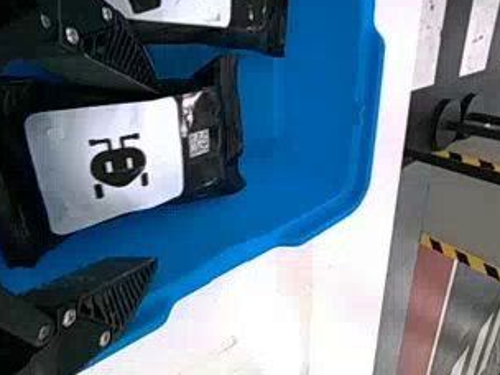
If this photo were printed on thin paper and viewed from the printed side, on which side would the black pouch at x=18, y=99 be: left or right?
Left.
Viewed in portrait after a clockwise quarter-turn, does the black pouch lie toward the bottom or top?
Top.
